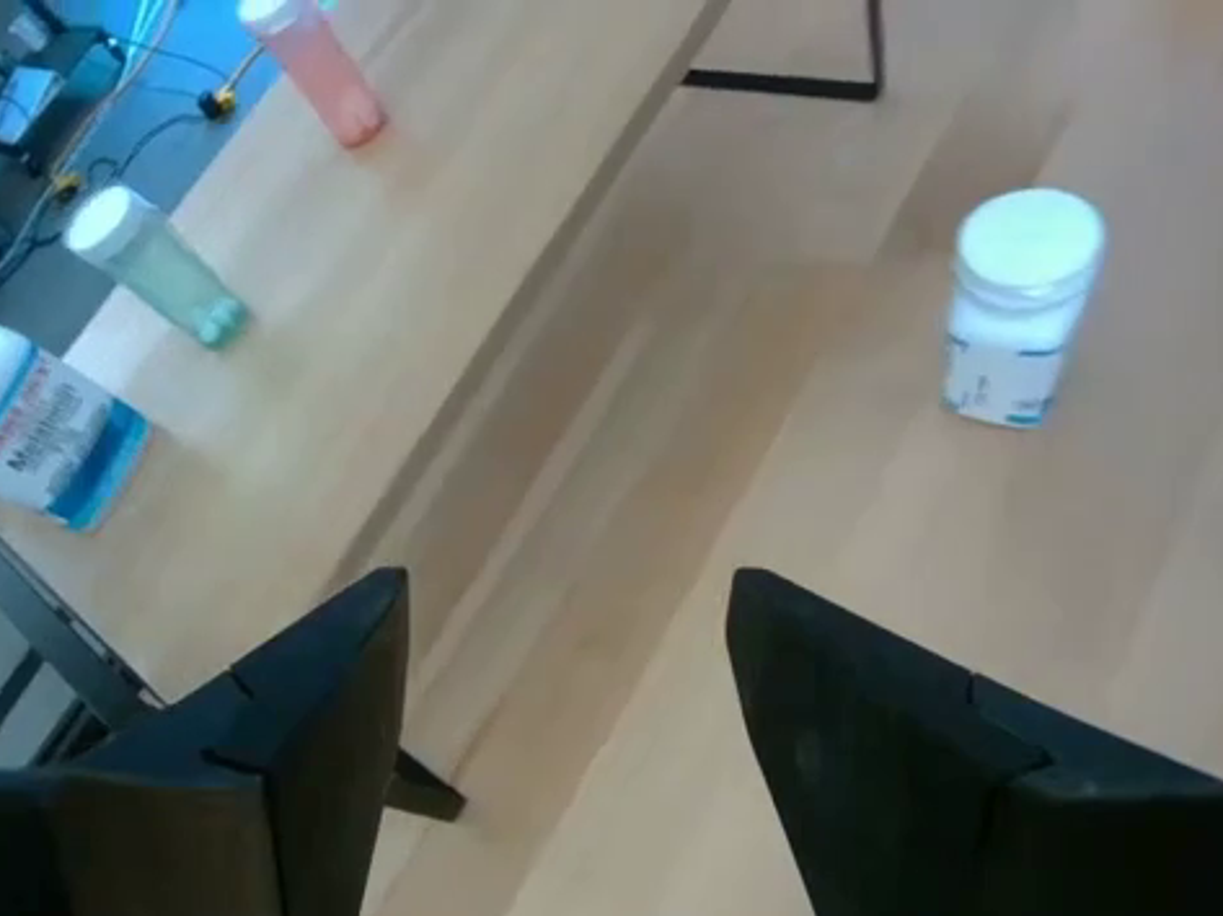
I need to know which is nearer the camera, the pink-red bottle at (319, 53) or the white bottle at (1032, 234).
white bottle

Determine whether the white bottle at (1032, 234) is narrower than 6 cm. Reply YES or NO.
YES

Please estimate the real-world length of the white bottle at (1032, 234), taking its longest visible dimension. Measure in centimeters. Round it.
9

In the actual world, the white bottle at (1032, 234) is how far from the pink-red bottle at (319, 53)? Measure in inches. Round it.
10

